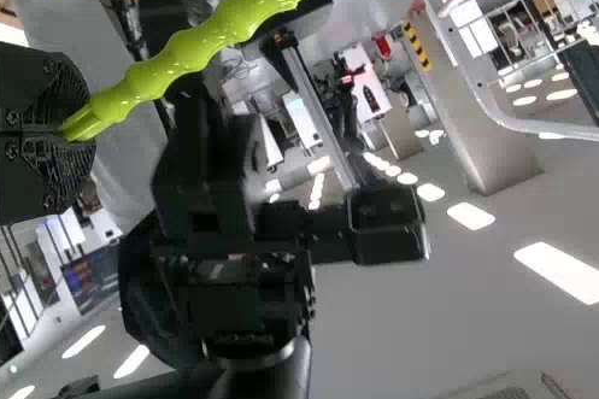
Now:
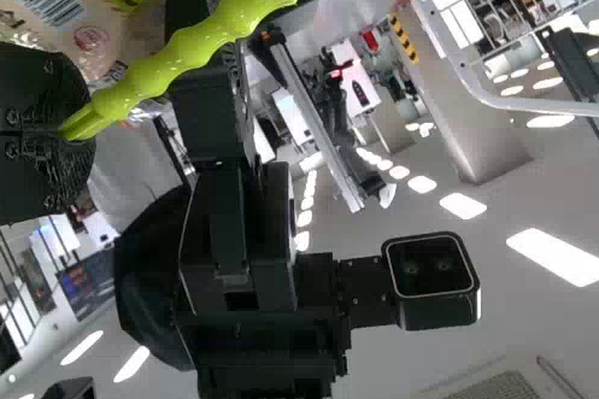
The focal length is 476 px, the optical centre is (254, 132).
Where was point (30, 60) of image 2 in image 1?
on the gripper
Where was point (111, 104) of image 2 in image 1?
moved
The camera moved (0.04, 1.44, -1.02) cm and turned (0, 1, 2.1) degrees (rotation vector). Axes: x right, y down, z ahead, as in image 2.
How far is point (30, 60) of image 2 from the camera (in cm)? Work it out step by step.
Same point in image 1: it moves with the camera, so can't triangulate
Depth ≈ 16.6 cm
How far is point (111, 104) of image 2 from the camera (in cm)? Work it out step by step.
Same point in image 1: it moved, so can't triangulate
Depth ≈ 16.7 cm
